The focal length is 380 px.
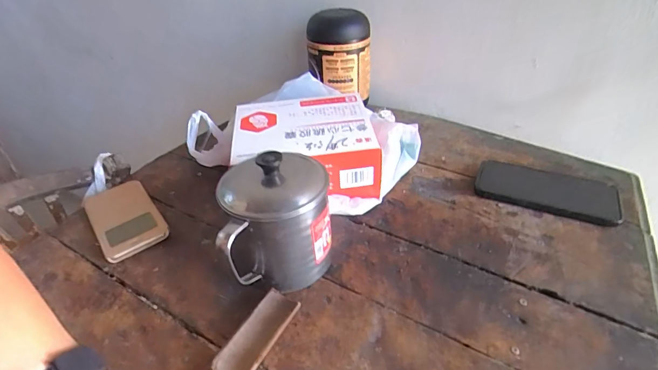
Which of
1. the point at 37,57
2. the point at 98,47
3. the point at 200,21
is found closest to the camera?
the point at 200,21

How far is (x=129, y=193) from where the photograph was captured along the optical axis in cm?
53.2

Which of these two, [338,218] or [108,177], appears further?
[108,177]

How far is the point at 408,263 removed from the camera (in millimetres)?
417

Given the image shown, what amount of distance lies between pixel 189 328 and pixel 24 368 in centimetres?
16.2

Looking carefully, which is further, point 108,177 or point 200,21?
point 200,21

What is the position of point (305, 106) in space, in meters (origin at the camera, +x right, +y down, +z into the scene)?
(-0.033, -0.110, 0.536)

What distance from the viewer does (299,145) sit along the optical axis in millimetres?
470

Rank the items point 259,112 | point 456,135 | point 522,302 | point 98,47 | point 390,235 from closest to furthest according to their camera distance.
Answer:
point 522,302, point 390,235, point 259,112, point 456,135, point 98,47

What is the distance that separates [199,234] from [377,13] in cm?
49.1

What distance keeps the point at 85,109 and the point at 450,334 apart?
4.399 feet

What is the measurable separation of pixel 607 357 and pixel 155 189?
0.557m

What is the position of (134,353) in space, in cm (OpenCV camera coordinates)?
(-18.0, 15.5, 35.1)

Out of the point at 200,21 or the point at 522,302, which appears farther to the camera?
the point at 200,21

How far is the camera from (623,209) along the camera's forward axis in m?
0.451

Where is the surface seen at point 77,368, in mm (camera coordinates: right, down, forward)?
(-152, 110, 229)

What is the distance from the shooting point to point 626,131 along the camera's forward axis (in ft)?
1.877

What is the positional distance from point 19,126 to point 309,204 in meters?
1.616

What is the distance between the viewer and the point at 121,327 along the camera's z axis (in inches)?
14.75

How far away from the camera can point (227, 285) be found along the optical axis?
1.340ft

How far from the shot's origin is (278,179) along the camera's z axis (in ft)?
1.194

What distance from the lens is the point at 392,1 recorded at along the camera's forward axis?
62.3cm

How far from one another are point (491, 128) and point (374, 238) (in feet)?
1.150
